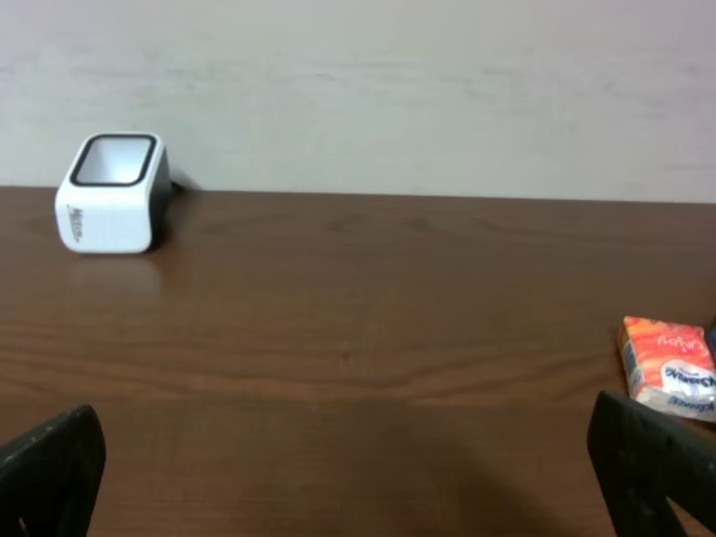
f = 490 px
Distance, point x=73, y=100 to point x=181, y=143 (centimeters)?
About 12.8 cm
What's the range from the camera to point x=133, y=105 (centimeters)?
About 54.7 cm
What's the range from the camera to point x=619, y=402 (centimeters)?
About 8.8 cm
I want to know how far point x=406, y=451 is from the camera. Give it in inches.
About 11.5 in
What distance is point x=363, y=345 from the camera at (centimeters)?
About 37.2 cm
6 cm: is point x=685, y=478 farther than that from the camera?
Yes
